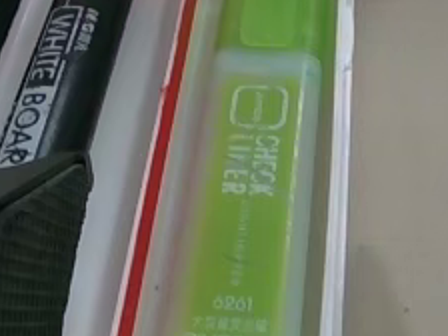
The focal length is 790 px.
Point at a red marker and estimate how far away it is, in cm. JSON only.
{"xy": [55, 113], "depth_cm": 16.8}
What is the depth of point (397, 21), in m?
0.199
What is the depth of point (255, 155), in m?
0.161
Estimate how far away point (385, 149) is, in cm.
17.5
